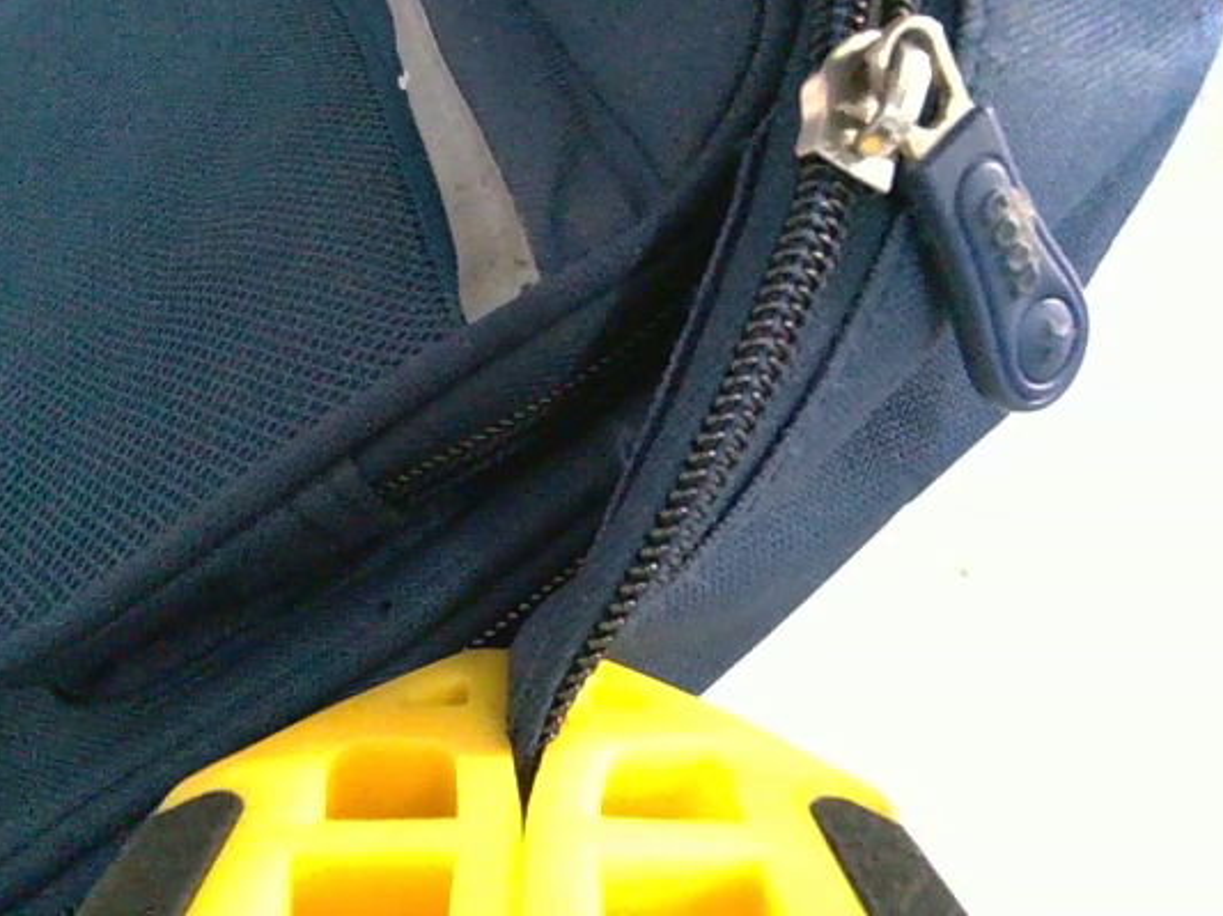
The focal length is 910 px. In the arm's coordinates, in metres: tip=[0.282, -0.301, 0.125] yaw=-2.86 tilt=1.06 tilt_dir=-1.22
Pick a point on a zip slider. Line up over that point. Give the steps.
Zip slider: pixel (1019, 313)
Spot straight below the gripper: (524, 702)
Offset right in the picture ~ 0.048 m
Offset up in the picture ~ 0.026 m
Picture right, in the arm's axes = (cos(yaw), sin(yaw)) = (cos(-2.86), sin(-2.86)) = (-0.961, -0.278)
Picture up, in the arm's axes = (-sin(yaw), cos(yaw)) = (0.278, -0.961)
Move = offset right * picture right + offset up * picture up = 0.048 * (-0.961, -0.278) + 0.026 * (0.278, -0.961) = (-0.039, -0.038) m
Target = tip + move = (0.282, -0.301) + (-0.039, -0.038) = (0.243, -0.339) m
Distance to move = sqrt((-0.039)**2 + (-0.038)**2) = 0.054 m
Lined up before the move (within 0.02 m)? 0.054 >= 0.02, so no
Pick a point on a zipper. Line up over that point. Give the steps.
Zipper: pixel (891, 111)
Spot straight below the gripper: (524, 702)
Offset right in the picture ~ 0.036 m
Offset up in the picture ~ 0.033 m
Picture right, in the arm's axes = (cos(yaw), sin(yaw)) = (cos(-2.86), sin(-2.86)) = (-0.961, -0.278)
Picture up, in the arm's axes = (-sin(yaw), cos(yaw)) = (0.278, -0.961)
Move = offset right * picture right + offset up * picture up = 0.036 * (-0.961, -0.278) + 0.033 * (0.278, -0.961) = (-0.025, -0.042) m
Target = tip + move = (0.282, -0.301) + (-0.025, -0.042) = (0.257, -0.343) m
Distance to move = sqrt((-0.025)**2 + (-0.042)**2) = 0.049 m
Lined up before the move (within 0.02 m)? 0.049 >= 0.02, so no
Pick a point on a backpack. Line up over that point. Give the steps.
Backpack: pixel (386, 244)
Spot straight below the gripper: (524, 702)
Offset right in the picture ~ -0.015 m
Offset up in the picture ~ 0.054 m
Picture right, in the arm's axes = (cos(yaw), sin(yaw)) = (cos(-2.86), sin(-2.86)) = (-0.961, -0.278)
Picture up, in the arm's axes = (-sin(yaw), cos(yaw)) = (0.278, -0.961)
Move = offset right * picture right + offset up * picture up = -0.015 * (-0.961, -0.278) + 0.054 * (0.278, -0.961) = (0.029, -0.048) m
Target = tip + move = (0.282, -0.301) + (0.029, -0.048) = (0.311, -0.349) m
Distance to move = sqrt(0.029**2 + (-0.048)**2) = 0.056 m
Lined up before the move (within 0.02 m)? 0.056 >= 0.02, so no
